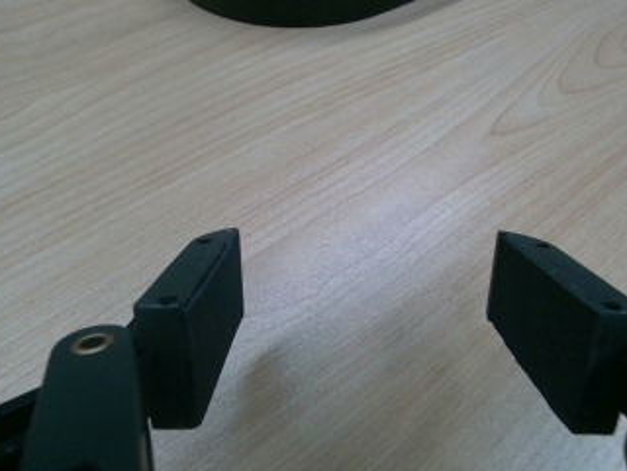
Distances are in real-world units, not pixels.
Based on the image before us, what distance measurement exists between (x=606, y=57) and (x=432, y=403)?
186mm

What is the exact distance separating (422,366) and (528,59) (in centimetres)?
15.8

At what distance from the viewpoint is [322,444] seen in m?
0.104

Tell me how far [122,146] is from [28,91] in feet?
0.196

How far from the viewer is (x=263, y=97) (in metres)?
0.181

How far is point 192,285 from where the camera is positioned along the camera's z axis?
0.073 m

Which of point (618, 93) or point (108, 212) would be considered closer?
point (108, 212)

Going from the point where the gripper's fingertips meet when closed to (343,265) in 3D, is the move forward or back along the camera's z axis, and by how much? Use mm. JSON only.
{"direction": "forward", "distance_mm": 20}

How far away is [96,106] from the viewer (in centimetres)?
17.8

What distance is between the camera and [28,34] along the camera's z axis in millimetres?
210

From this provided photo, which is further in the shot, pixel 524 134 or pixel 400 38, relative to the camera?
pixel 400 38

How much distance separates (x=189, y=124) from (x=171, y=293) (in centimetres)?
11.7

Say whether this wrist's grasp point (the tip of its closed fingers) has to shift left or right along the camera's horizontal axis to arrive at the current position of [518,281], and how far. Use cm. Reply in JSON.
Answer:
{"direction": "right", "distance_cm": 2.9}

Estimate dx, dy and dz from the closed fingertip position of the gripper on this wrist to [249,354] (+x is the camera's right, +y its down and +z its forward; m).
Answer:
(-0.030, 0.025, 0.004)

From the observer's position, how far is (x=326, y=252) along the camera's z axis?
0.448ft

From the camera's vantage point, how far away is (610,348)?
65 mm

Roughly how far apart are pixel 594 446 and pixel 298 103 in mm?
152

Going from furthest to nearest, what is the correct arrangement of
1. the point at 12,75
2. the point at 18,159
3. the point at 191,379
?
1. the point at 12,75
2. the point at 18,159
3. the point at 191,379

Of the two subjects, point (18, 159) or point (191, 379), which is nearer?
point (191, 379)

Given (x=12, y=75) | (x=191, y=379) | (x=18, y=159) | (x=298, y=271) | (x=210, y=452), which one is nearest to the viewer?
(x=191, y=379)

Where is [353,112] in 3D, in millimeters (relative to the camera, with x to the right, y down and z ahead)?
(17, -50, 175)

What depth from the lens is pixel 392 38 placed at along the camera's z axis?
0.205 m

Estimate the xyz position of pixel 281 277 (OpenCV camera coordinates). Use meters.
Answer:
(-0.010, 0.013, 0.131)

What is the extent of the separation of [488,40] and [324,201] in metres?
0.129

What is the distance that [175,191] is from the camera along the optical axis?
15.1 cm

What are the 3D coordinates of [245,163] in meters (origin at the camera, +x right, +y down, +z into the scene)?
(-0.025, -0.027, 0.159)

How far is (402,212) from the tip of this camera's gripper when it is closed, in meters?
0.039
